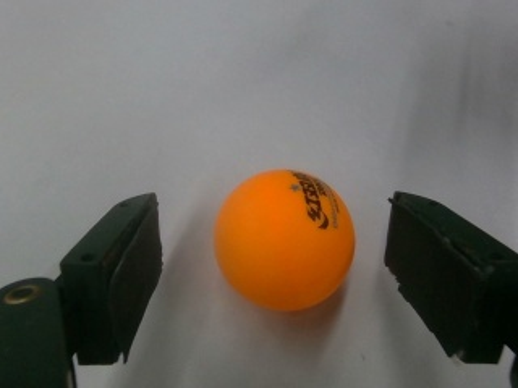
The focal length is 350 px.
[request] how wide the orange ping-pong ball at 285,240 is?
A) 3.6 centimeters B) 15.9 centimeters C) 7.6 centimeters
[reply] A)
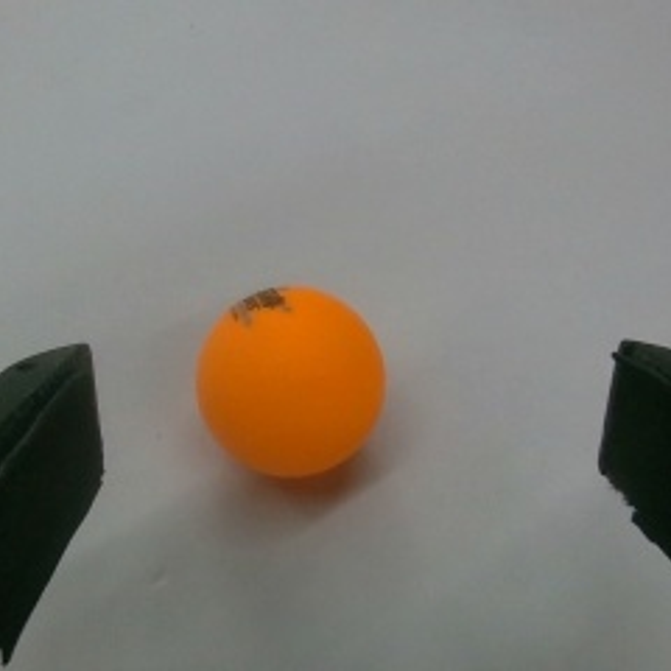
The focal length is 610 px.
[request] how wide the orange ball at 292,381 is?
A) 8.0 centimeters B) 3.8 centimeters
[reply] B)
